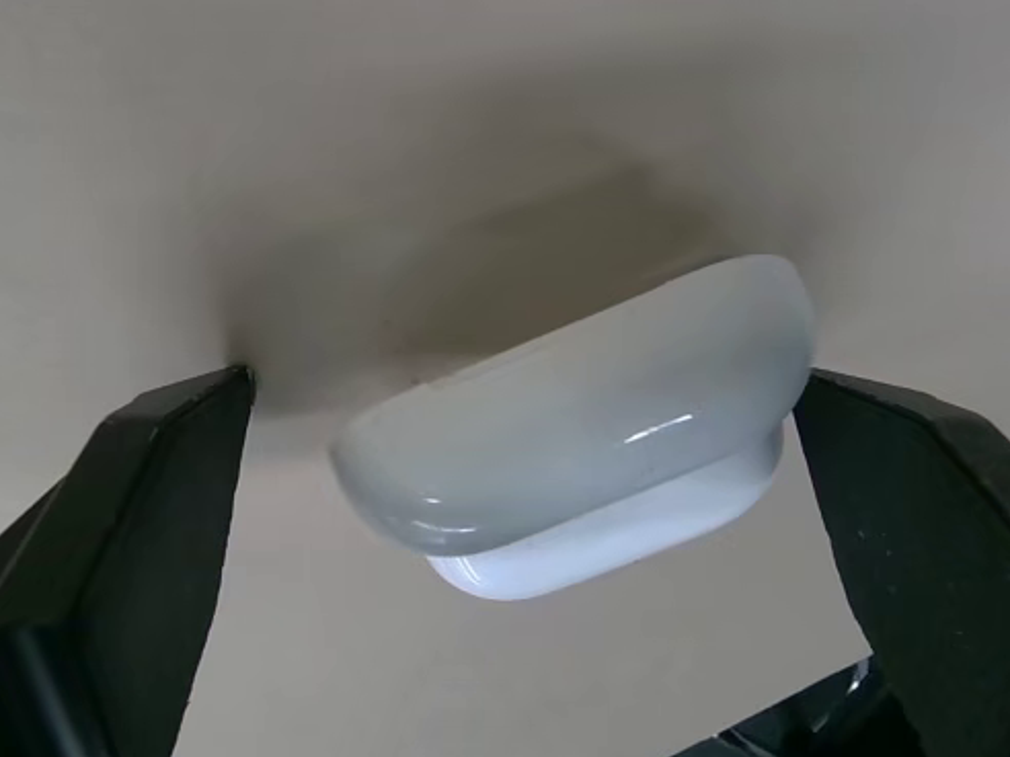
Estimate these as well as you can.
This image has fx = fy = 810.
Q1. What's the overall length of the white case at pixel x=577, y=437? Use inches. A rough figure will do. Format: JSON
A1. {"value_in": 2}

Q2. Report the depth value at the white case at pixel x=577, y=437. Use inches. A rough figure will do. Format: JSON
A2. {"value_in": 3}

